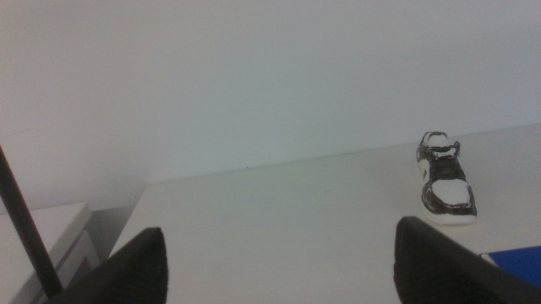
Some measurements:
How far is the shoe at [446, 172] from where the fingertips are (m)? 0.385 m
